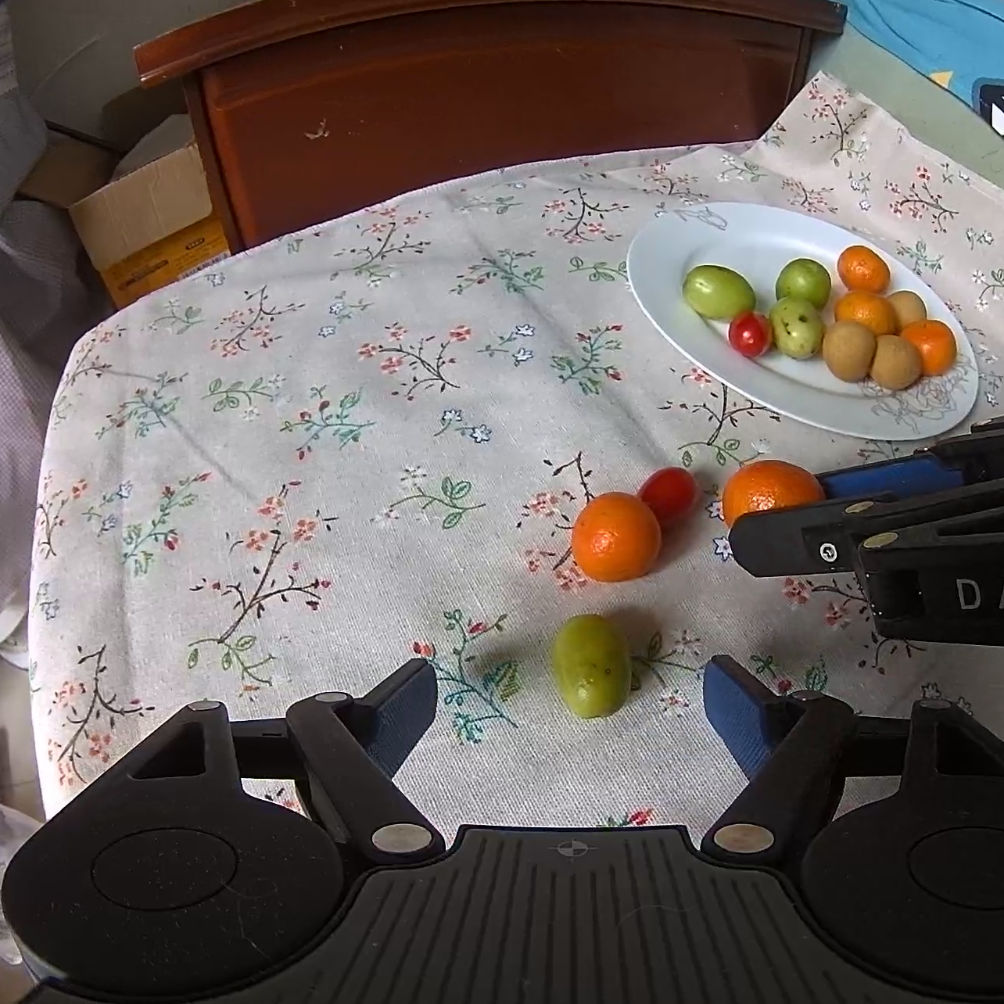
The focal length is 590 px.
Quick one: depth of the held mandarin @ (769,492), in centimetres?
16.7 cm
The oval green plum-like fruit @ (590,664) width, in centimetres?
2.3 cm
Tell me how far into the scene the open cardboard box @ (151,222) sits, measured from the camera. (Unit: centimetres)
33.4 cm
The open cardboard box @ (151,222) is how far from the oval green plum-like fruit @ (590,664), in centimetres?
48.6 cm
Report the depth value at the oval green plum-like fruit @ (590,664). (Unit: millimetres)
163 mm
